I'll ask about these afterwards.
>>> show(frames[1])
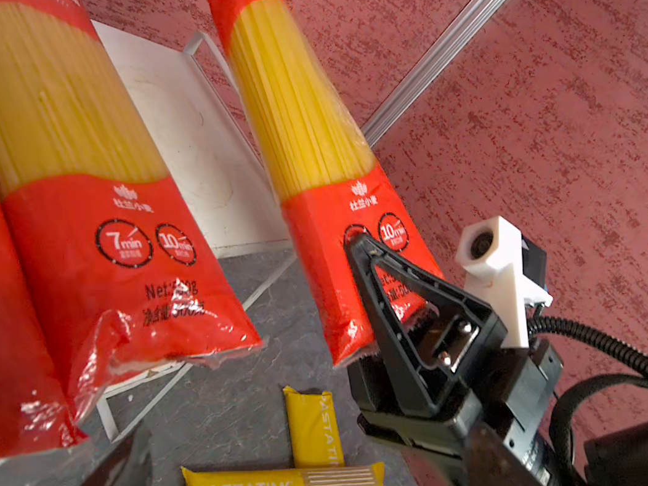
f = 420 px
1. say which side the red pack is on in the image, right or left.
Left.
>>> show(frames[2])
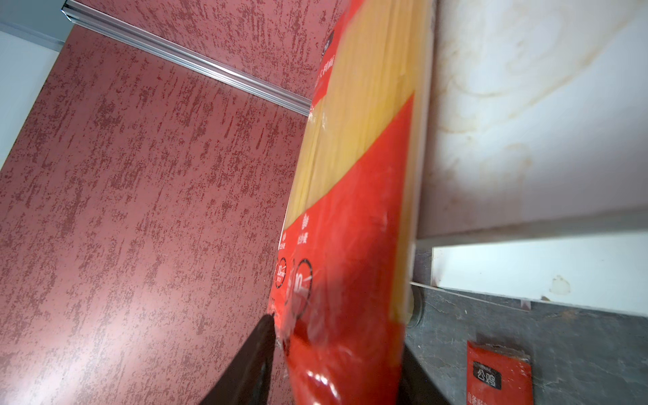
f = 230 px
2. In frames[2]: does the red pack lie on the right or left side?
Right.
